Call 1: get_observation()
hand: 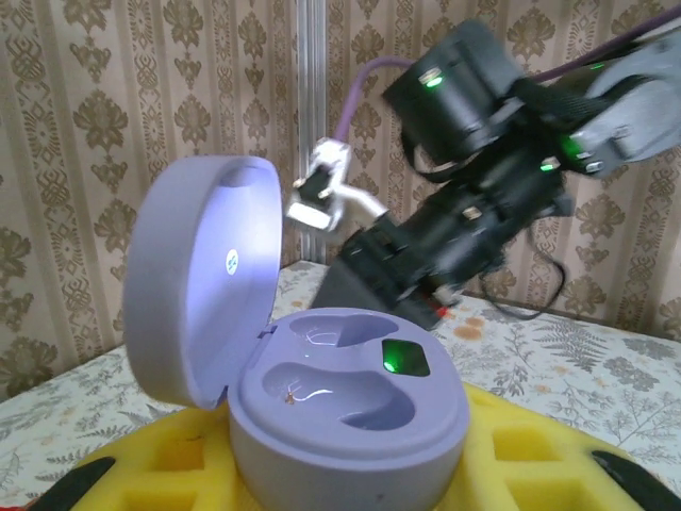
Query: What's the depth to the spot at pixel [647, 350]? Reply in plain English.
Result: Close to 56.8 cm.
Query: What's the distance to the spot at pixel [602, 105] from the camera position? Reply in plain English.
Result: Roughly 21.5 cm from the viewpoint.
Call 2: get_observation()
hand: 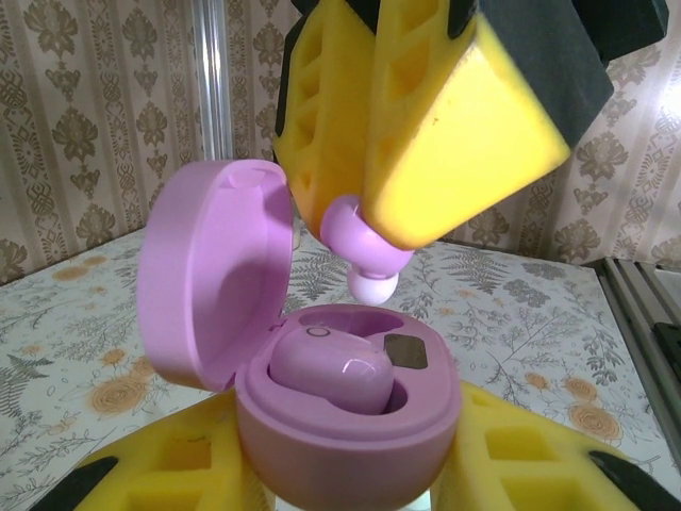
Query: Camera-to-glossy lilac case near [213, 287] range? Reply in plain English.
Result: 8.0 cm.
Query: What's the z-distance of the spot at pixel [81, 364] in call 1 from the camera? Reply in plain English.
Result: 53.7 cm, roughly.
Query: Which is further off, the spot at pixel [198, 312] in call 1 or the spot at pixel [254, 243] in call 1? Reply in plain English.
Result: The spot at pixel [254, 243] in call 1 is the more distant one.
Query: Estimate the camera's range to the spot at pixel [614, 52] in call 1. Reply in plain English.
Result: I'd say 25.2 cm.
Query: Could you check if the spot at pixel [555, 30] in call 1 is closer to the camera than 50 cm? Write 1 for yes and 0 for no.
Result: 0
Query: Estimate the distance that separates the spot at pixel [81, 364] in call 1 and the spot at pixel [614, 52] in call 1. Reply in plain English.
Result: Around 64.2 cm, point to point.
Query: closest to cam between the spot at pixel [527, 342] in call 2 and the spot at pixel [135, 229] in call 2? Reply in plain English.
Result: the spot at pixel [527, 342] in call 2
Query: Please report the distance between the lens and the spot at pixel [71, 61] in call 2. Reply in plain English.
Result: I'd say 54.7 cm.
